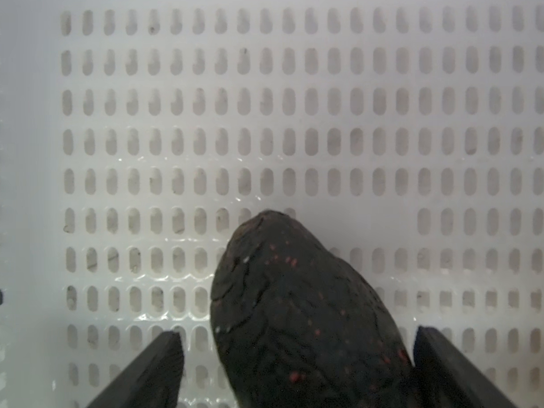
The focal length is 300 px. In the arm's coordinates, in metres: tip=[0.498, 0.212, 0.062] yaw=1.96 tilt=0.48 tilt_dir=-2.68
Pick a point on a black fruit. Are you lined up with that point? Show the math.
Black fruit: pixel (307, 336)
Where the gripper would land: (291, 344)
Error right in the image ≈ 0.005 m
Error up in the image ≈ 0.011 m
Image right, in the arm's axes = (cos(yaw), sin(yaw)) = (cos(1.96), sin(1.96)) = (-0.379, 0.925)
Image up, in the arm's axes = (-sin(yaw), cos(yaw)) = (-0.925, -0.379)
Move = error right × image right + error up × image up = 0.005 × (-0.379, 0.925) + 0.011 × (-0.925, -0.379) = (-0.012, 0.000) m
Goal = tip + move = (0.498, 0.212) + (-0.012, 0.000) = (0.486, 0.212) m
Distance to move = √((-0.012)² + 0.000²) = 0.012 m
Lined up (within 0.02 m)? 0.012 < 0.02, so yes
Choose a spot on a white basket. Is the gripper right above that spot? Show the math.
White basket: pixel (452, 85)
Where the gripper would land: (291, 344)
Error right in the image ≈ 0.068 m
Error up in the image ≈ 0.087 m
Image right, in the arm's axes = (cos(yaw), sin(yaw)) = (cos(1.96), sin(1.96)) = (-0.379, 0.925)
Image up, in the arm's axes = (-sin(yaw), cos(yaw)) = (-0.925, -0.379)
Move = error right × image right + error up × image up = 0.068 × (-0.379, 0.925) + 0.087 × (-0.925, -0.379) = (-0.106, 0.030) m
Goal = tip + move = (0.498, 0.212) + (-0.106, 0.030) = (0.392, 0.242) m
Distance to move = √((-0.106)² + 0.030²) = 0.110 m
Lined up (within 0.02 m)? 0.110 ≥ 0.02, so no
